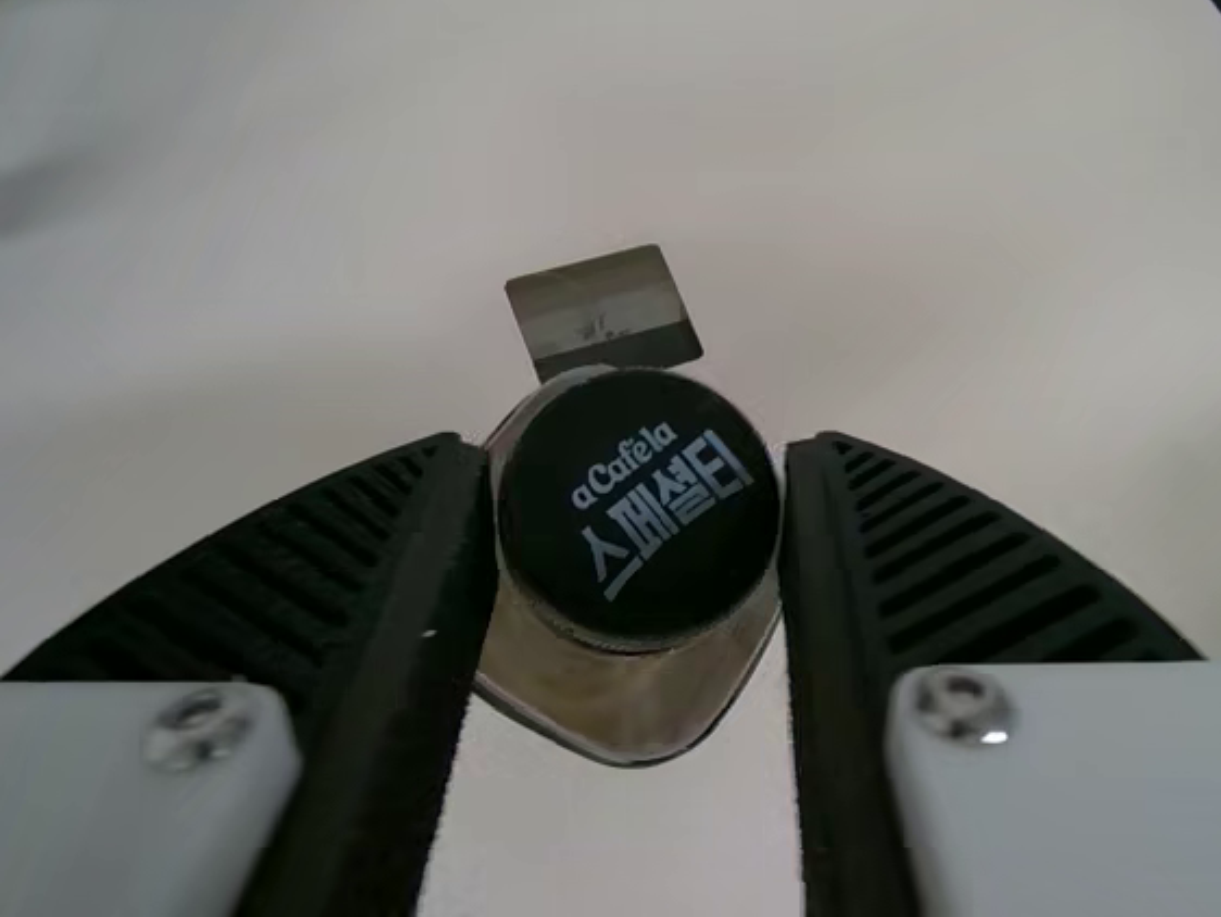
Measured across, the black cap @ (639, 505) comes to 1.5 in.
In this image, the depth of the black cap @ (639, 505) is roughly 4.5 in.
